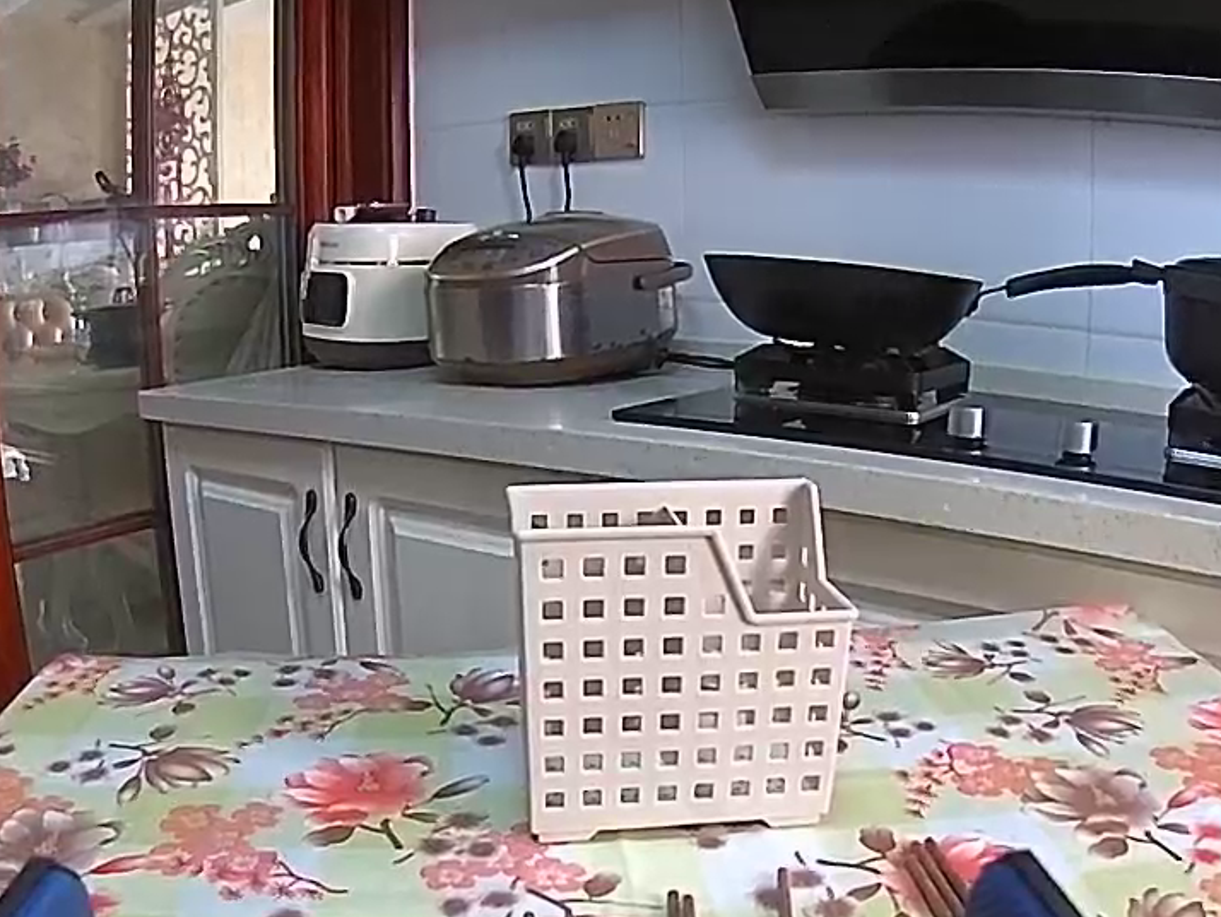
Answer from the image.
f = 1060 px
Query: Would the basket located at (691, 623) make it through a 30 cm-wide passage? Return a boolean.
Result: true
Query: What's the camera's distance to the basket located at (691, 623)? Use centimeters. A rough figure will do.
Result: around 44 cm
